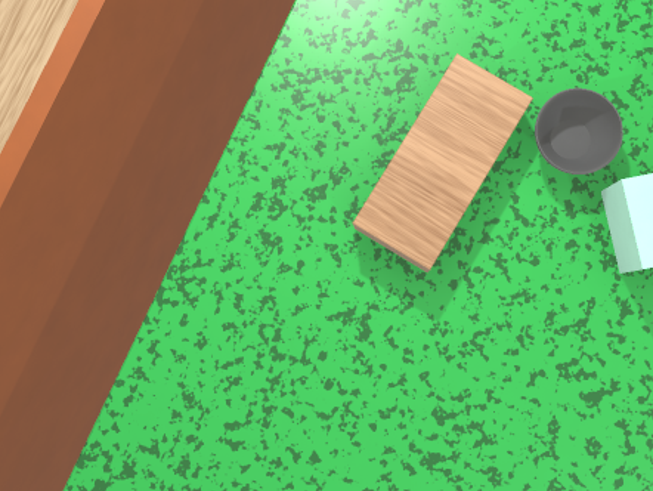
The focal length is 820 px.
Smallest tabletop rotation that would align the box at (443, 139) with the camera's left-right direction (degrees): 58 deg
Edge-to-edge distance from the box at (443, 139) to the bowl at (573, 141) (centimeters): 1.2 cm
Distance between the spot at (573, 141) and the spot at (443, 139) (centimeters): 13.7 cm
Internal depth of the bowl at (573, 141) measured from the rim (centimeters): 3.7 cm
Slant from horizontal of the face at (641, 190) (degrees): 0 deg
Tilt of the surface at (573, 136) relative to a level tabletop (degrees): 0 deg
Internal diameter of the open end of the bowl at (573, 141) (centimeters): 7.7 cm
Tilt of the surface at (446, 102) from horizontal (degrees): 0 deg
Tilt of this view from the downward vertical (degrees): 7 deg
